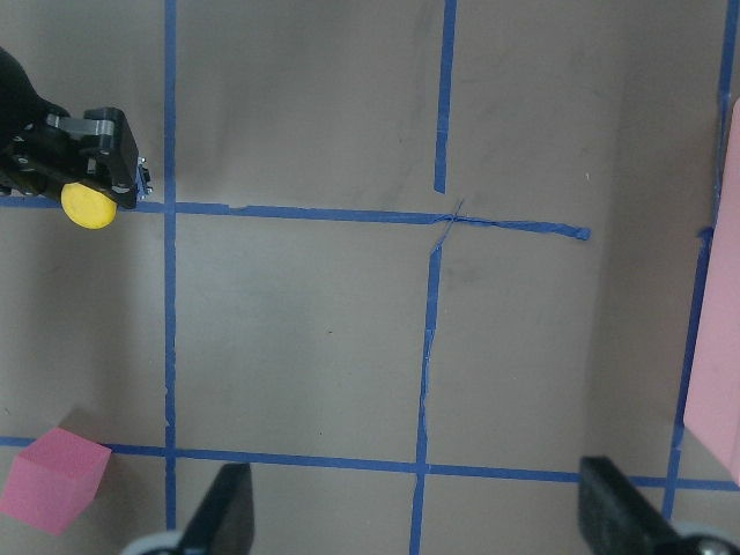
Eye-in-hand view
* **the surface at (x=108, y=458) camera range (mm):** 520
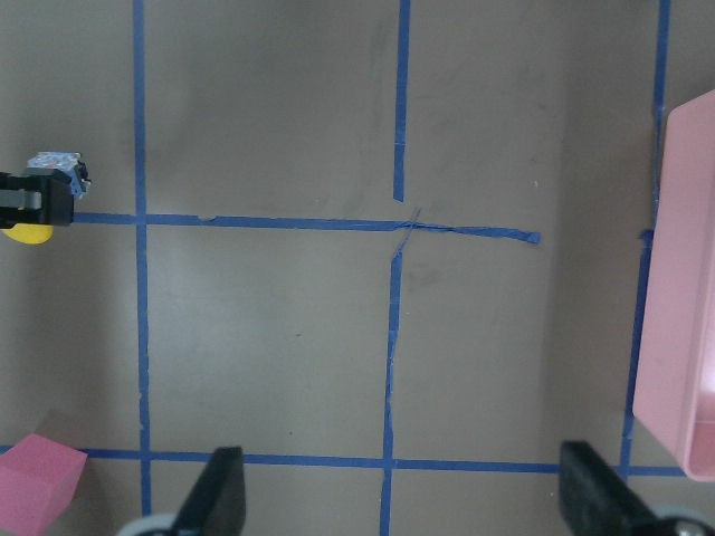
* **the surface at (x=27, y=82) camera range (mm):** 477
